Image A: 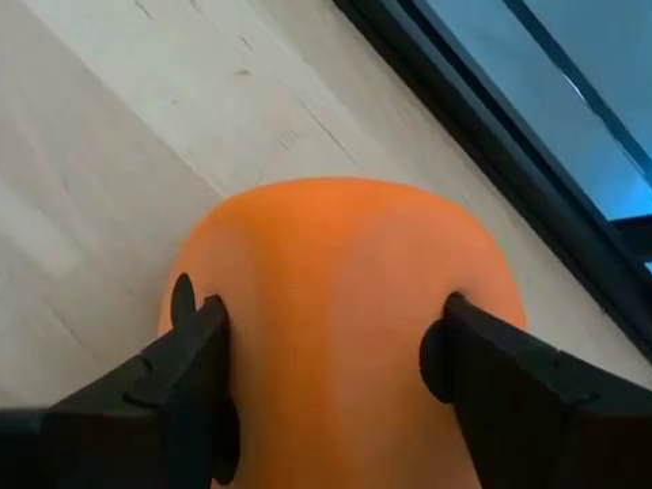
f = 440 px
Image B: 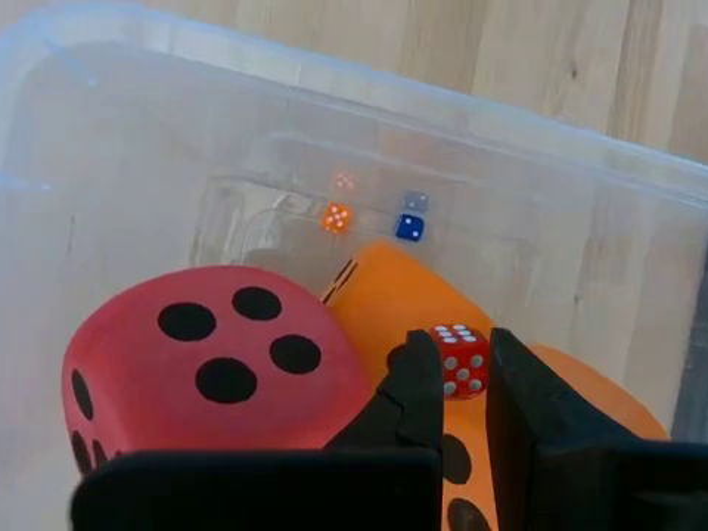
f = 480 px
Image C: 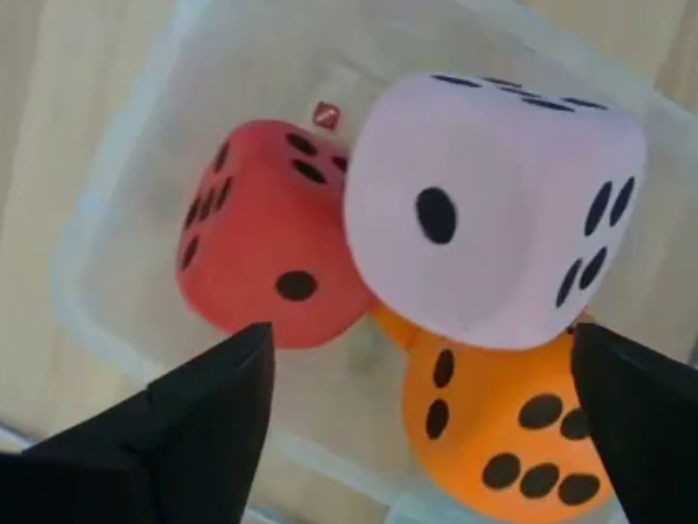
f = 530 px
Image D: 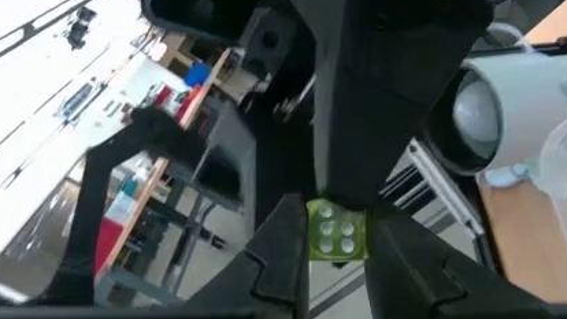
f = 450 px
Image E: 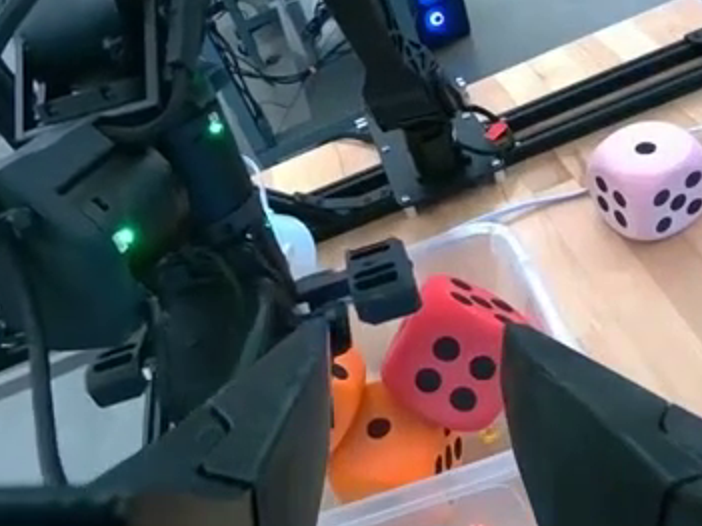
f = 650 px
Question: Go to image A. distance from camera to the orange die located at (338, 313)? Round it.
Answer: 9 cm

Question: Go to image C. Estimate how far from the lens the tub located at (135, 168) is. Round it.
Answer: 33 cm

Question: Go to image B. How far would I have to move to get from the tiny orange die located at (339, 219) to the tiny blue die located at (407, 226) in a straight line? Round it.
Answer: 4 cm

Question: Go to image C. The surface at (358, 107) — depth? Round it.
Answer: 33 cm

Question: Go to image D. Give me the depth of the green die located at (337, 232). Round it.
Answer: 10 cm

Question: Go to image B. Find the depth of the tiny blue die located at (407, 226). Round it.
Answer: 28 cm

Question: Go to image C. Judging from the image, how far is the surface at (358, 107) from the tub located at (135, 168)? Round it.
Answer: 14 cm

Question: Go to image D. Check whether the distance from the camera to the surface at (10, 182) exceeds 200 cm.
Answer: Yes

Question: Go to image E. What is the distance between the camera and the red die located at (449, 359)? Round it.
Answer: 42 cm

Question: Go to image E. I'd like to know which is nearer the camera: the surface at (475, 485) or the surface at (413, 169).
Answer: The surface at (475, 485)

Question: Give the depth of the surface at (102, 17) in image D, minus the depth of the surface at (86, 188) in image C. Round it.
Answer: 498 cm

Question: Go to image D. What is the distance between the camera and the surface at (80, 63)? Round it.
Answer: 536 cm

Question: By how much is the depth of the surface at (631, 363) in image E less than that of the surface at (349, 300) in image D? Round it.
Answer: 174 cm

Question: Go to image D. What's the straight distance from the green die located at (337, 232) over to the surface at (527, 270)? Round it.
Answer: 44 cm

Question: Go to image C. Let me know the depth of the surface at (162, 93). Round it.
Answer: 32 cm

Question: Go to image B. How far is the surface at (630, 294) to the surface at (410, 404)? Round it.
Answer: 30 cm

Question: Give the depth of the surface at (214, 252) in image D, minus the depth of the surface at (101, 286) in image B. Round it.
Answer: 388 cm

